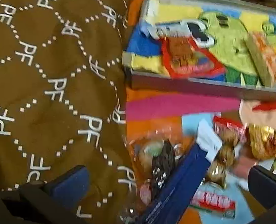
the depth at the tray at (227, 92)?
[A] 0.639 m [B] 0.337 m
B
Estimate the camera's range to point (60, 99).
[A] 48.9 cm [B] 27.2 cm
B
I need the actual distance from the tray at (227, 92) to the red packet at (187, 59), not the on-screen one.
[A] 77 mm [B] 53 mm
A
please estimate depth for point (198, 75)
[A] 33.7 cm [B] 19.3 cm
A
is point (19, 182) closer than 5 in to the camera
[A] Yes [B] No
B
